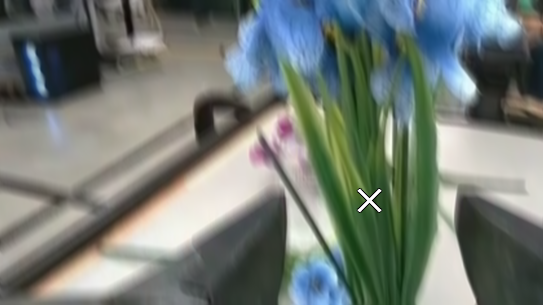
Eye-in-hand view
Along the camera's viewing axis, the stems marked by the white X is twelve centimetres out.
